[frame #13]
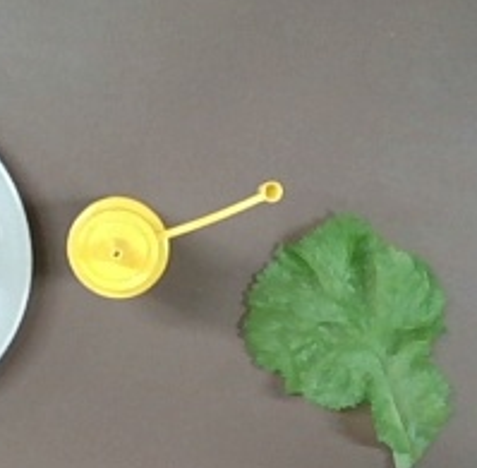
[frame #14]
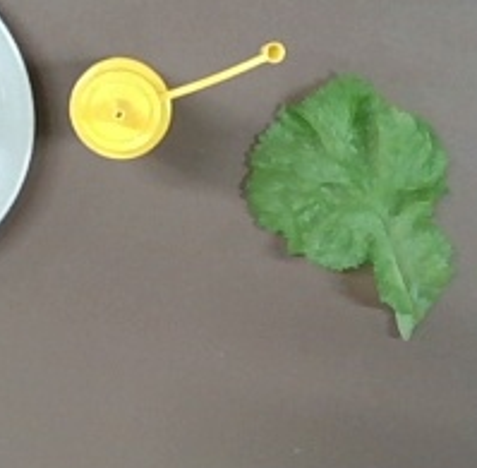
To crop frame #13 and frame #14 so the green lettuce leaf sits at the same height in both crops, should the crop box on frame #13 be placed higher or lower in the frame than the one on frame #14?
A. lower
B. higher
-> A.
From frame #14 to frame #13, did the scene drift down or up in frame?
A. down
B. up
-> A.
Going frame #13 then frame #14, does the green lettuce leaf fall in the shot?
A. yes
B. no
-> B.
